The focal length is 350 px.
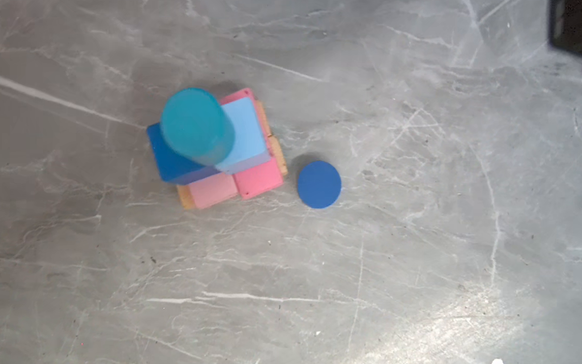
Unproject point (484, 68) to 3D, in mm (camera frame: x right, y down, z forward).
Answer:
(136, -73, 253)

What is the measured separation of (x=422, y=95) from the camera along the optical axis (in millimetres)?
253

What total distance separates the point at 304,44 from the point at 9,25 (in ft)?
0.705

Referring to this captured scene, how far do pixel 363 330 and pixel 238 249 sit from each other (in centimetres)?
10.5

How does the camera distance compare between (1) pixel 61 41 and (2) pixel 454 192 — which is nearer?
(2) pixel 454 192

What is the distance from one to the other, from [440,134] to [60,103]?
0.273 meters

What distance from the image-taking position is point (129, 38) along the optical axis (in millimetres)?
265

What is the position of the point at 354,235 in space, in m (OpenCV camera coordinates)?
(0.045, 0.037, 0.246)

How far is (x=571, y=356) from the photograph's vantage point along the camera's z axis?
232mm

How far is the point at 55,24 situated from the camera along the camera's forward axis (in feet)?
0.879

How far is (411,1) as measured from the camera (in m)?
0.259

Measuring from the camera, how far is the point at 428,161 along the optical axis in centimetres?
24.8

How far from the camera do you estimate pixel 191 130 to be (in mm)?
163

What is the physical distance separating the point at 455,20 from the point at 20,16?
312mm

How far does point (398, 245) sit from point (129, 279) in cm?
19.5

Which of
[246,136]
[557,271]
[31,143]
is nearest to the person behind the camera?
[246,136]

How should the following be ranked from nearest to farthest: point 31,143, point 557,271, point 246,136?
1. point 246,136
2. point 557,271
3. point 31,143

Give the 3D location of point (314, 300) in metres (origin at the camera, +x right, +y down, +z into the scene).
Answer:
(0.017, 0.080, 0.243)

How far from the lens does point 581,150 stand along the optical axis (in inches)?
9.64

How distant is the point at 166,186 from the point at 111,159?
0.044 meters

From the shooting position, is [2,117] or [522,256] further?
[2,117]

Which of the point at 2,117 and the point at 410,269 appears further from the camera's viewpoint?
the point at 2,117

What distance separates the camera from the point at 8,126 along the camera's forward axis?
0.861 feet
